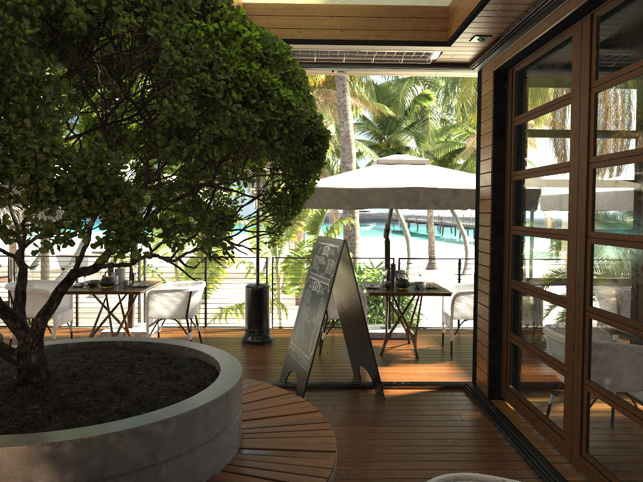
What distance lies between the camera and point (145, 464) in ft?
6.71

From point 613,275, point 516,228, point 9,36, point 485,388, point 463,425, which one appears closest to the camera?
point 9,36

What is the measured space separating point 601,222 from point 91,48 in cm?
285

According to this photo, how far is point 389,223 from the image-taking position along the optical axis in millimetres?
7313

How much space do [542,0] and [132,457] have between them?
11.0 feet

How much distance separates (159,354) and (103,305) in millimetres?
3647

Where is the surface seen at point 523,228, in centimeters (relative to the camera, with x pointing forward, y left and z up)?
(440, -160, 2)

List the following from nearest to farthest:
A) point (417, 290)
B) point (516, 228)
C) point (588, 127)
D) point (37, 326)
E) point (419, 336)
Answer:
1. point (37, 326)
2. point (588, 127)
3. point (516, 228)
4. point (417, 290)
5. point (419, 336)

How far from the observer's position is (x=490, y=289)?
481 cm

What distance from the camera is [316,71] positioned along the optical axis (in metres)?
5.35

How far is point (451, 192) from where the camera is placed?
17.7 ft

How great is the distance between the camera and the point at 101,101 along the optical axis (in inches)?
103

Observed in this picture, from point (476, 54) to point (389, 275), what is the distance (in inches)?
134

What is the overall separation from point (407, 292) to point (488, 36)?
2.86 m

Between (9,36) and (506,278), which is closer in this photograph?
(9,36)

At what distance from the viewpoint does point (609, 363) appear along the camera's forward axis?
3.15 meters

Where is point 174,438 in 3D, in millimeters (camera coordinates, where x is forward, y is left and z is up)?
(2134, 562, -798)

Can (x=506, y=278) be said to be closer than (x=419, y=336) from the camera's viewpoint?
Yes

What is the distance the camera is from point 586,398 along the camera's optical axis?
339 centimetres

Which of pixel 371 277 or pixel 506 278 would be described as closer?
pixel 506 278

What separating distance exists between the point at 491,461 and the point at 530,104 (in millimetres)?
2621

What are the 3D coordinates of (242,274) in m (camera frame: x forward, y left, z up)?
(32.38, 4.62, -2.57)

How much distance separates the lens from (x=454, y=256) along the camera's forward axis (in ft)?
166
